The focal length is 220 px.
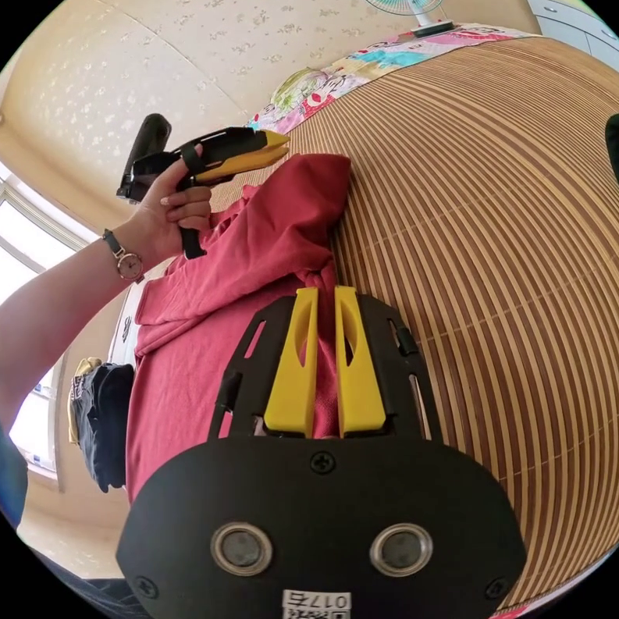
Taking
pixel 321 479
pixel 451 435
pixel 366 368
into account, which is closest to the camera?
pixel 321 479

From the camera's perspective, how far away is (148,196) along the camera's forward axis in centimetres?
16.8

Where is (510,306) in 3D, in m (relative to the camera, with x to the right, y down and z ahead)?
(0.128, 0.001, 0.102)

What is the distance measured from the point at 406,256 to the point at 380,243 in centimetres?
3.0

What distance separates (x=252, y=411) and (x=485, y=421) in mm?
126

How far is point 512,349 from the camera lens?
95 millimetres

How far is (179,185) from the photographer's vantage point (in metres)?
0.18

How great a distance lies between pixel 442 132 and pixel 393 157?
0.08 metres

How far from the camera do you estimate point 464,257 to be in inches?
5.17

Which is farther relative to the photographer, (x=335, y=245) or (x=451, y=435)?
(x=335, y=245)

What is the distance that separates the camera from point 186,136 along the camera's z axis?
103.7 centimetres

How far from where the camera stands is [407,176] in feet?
0.62

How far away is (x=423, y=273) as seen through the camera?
0.15 metres

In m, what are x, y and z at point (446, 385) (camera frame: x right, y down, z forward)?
(0.083, 0.048, 0.114)

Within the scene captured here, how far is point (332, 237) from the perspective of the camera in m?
0.22

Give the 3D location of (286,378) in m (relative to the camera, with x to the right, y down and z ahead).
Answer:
(-0.008, 0.024, 0.074)

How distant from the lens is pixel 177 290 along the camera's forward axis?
0.36 meters

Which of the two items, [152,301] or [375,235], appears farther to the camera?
[152,301]

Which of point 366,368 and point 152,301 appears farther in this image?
point 152,301

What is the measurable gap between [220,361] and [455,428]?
0.24 metres

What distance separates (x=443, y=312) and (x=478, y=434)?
0.08 metres

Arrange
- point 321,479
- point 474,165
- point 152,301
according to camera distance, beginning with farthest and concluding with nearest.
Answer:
1. point 152,301
2. point 474,165
3. point 321,479

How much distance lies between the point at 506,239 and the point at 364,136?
0.884 feet
